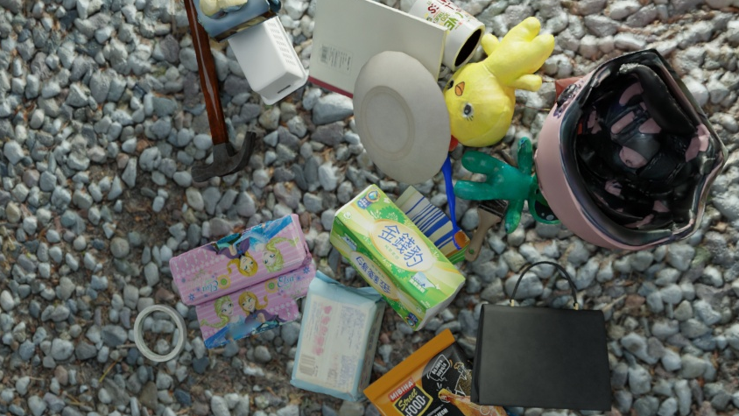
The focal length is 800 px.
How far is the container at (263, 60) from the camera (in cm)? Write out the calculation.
Opposite edges: (251, 26), (286, 96)
True size parallel to the image plane: about 11.7 cm
Size in pixels = sqrt((286 - 251)^2 + (96 - 26)^2) = 78 px
Depth = focal length * true size / size in pixels = 800 * 11.7 / 78 = 120.0 cm
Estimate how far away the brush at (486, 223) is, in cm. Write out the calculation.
Opposite edges: (487, 200), (472, 262)
True size parallel to the image plane: about 8.8 cm
Size in pixels = sqrt((487 - 472)^2 + (262 - 200)^2) = 64 px
Depth = focal length * true size / size in pixels = 800 * 8.8 / 64 = 110.0 cm
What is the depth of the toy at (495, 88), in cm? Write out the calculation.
Opposite edges: (540, 24), (450, 147)
True size parallel to the image plane: about 20.6 cm
Size in pixels = sqrt((540 - 450)^2 + (147 - 24)^2) = 152 px
Depth = focal length * true size / size in pixels = 800 * 20.6 / 152 = 108.4 cm
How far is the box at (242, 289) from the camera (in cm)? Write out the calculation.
Opposite edges: (181, 300), (310, 254)
True size parallel to the image plane: about 21.3 cm
Size in pixels = sqrt((310 - 181)^2 + (300 - 254)^2) = 137 px
Depth = focal length * true size / size in pixels = 800 * 21.3 / 137 = 124.4 cm
